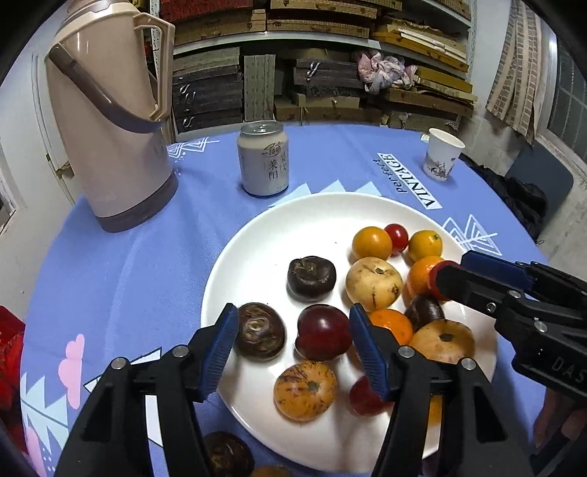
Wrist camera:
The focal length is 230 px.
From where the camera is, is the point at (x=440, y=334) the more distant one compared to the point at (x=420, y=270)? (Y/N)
N

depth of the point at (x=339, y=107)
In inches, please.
41.4

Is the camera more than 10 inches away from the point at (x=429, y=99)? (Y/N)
Y

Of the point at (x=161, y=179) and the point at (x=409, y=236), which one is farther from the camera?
point at (x=161, y=179)

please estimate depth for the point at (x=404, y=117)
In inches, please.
40.7

